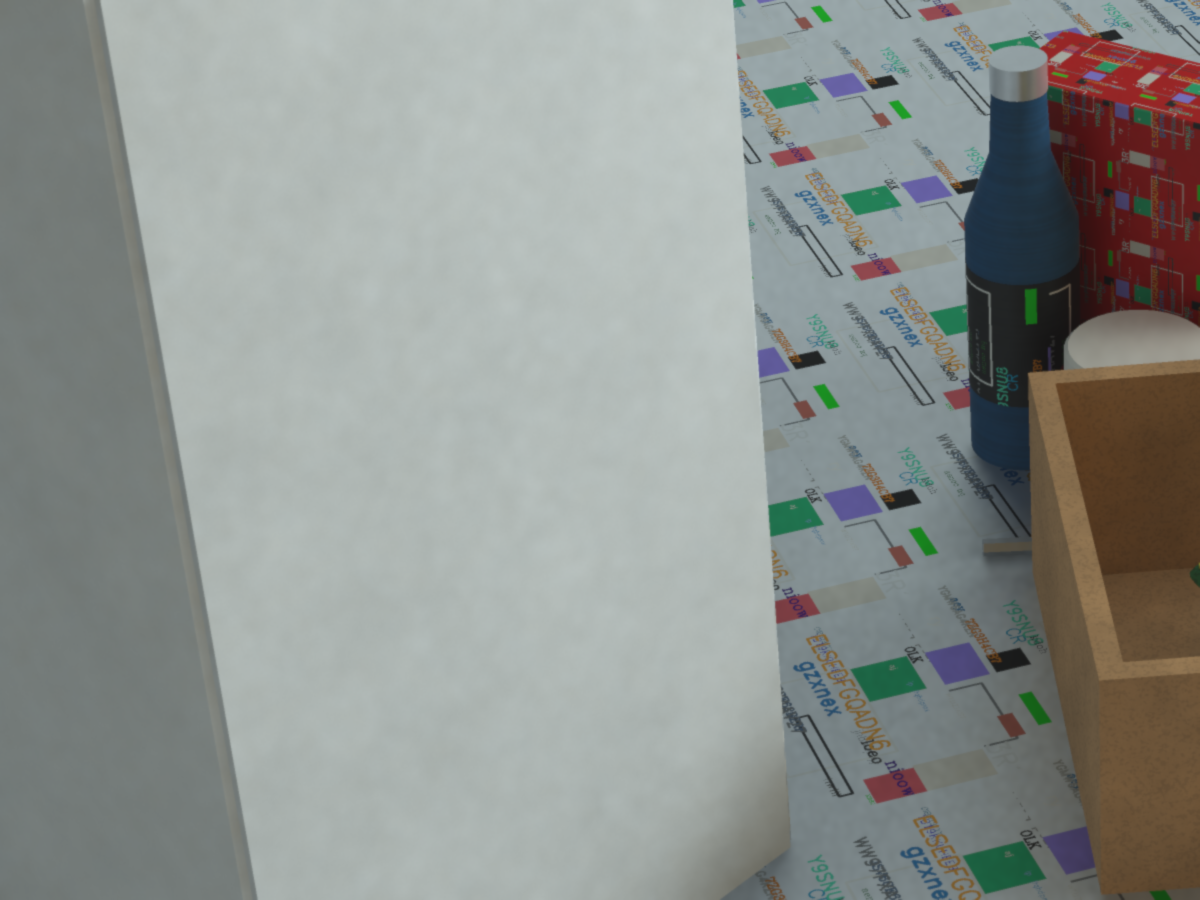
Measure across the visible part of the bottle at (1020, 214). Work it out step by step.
Actual size ≈ 23.5 cm
Opposite edges: (1016, 46), (1028, 469)
Size in the image = √((1028 - 1016)² + (469 - 46)²) = 423 px
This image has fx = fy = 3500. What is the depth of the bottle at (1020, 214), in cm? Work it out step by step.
Depth = focal length × actual size / size in the image = 3500 × 23.5 / 423 = 194.4 cm
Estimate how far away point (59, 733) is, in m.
1.42
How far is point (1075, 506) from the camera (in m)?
1.63
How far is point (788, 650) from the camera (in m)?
1.76
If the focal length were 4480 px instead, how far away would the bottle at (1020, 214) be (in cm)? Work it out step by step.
Depth = focal length × actual size / size in the image = 4480 × 23.5 / 423 = 248.9 cm
